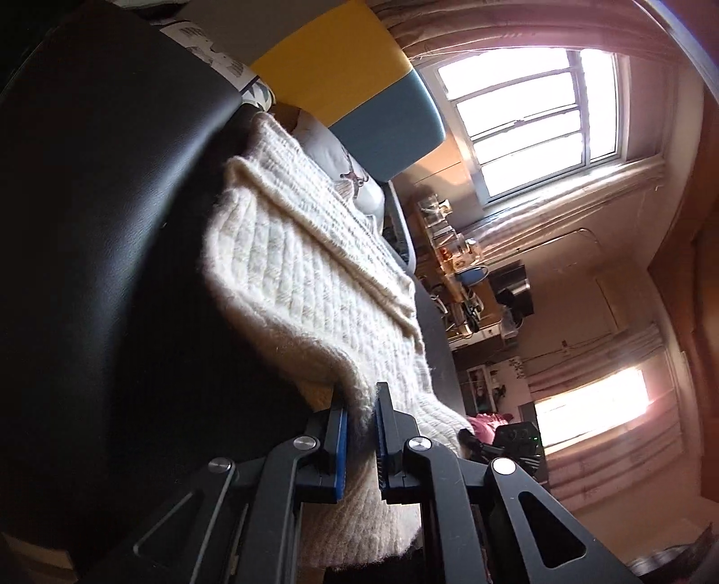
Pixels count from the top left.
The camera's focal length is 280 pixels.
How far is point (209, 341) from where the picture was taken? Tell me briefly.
Roughly 17.7 cm from the viewpoint.

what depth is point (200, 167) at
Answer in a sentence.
The depth is 21.4 cm.

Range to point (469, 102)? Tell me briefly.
104.4 cm from the camera.

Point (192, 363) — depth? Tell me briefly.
Looks like 15.9 cm.

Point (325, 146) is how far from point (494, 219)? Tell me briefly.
136.1 cm or so.

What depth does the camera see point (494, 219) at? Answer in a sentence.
I'd estimate 163.2 cm.

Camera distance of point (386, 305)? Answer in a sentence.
Point (386, 305) sits about 44.1 cm away.

